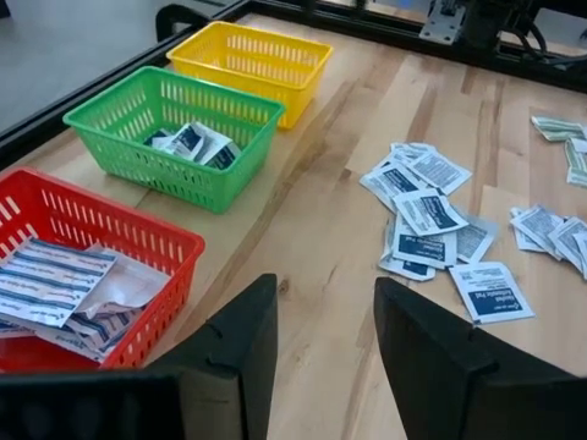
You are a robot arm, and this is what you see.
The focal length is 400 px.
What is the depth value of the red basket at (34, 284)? Maybe 9.2 inches.
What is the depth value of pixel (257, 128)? Maybe 14.7 inches.
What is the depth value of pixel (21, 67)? Maybe 87.8 inches.
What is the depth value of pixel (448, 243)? Maybe 12.7 inches.
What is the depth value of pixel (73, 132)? Maybe 15.6 inches.
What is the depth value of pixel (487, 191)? Maybe 15.0 inches.
